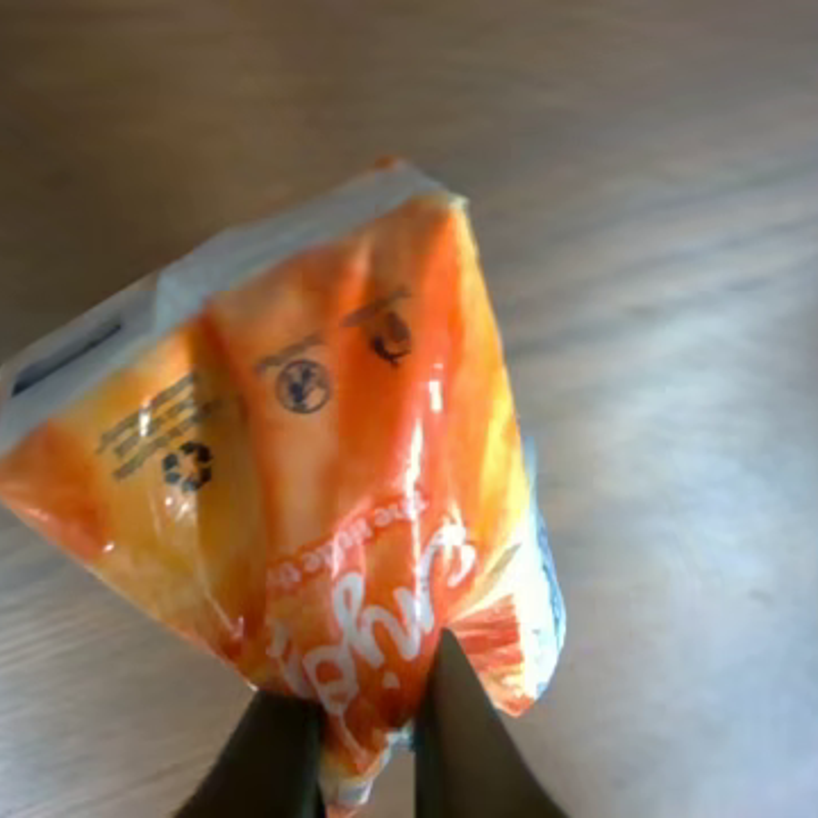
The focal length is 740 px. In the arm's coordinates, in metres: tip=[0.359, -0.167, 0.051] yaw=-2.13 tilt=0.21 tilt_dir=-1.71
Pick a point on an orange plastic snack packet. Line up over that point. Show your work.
Orange plastic snack packet: at (255, 439)
Where the gripper would land: (315, 468)
Gap right in the image ≈ -0.013 m
Gap up in the image ≈ 0.034 m
Image right, in the arm's axes = (cos(yaw), sin(yaw)) = (cos(-2.13), sin(-2.13)) = (-0.531, -0.848)
Image up, in the arm's axes = (-sin(yaw), cos(yaw)) = (0.848, -0.531)
Move = gap right × image right + gap up × image up = -0.013 × (-0.531, -0.848) + 0.034 × (0.848, -0.531) = (0.036, -0.007) m
New position = tip + move = (0.359, -0.167) + (0.036, -0.007) = (0.395, -0.174) m
Length of the move = √(0.036² + (-0.007)²) = 0.037 m
Lined up already (within 0.02 m)? 0.037 ≥ 0.02, so no
